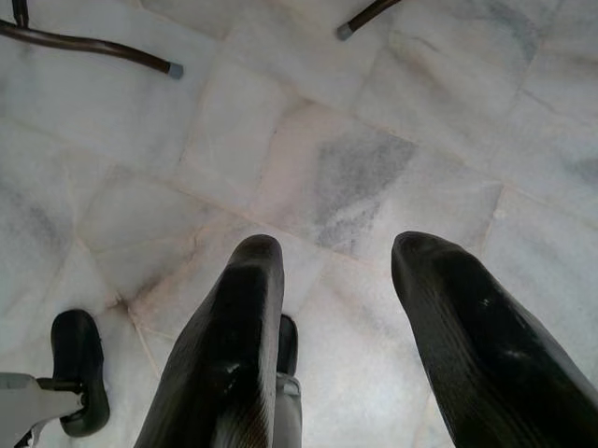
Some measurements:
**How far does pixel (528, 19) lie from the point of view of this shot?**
I'd estimate 767 mm.

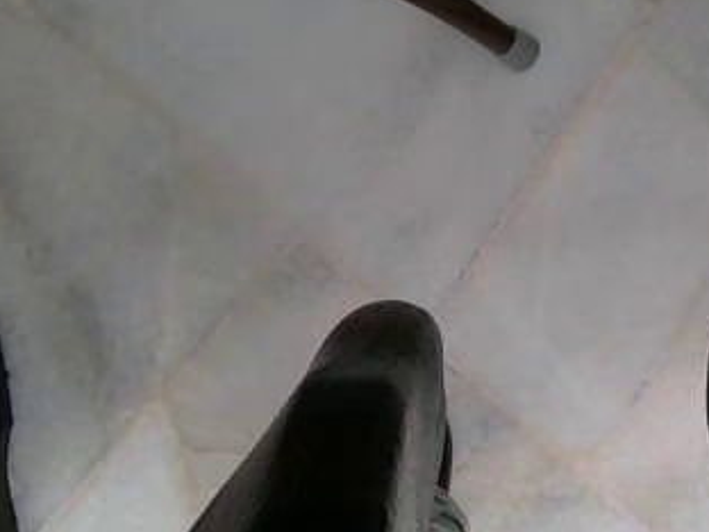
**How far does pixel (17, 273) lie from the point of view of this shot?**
I'd estimate 672 mm.

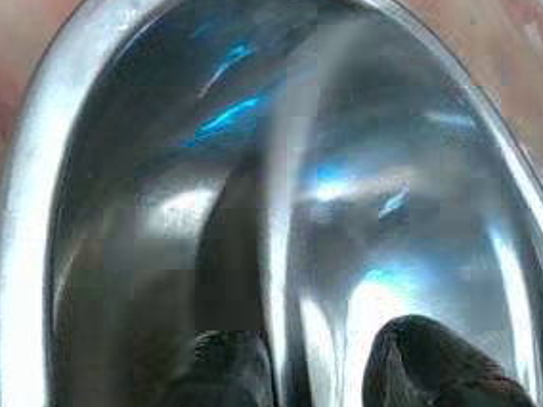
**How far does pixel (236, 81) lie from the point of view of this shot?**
I'd estimate 152 mm.

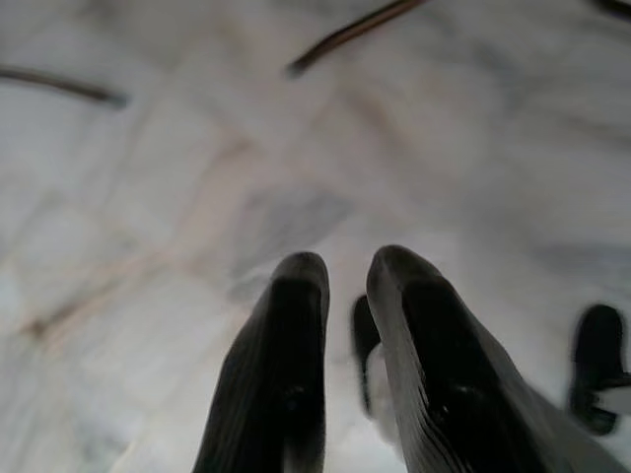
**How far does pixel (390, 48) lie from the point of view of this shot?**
I'd estimate 752 mm.

